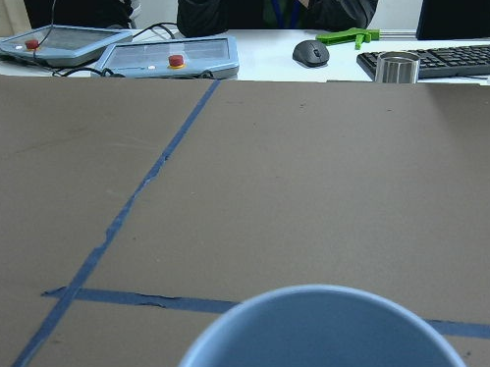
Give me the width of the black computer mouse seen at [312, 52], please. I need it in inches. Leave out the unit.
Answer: 3.1
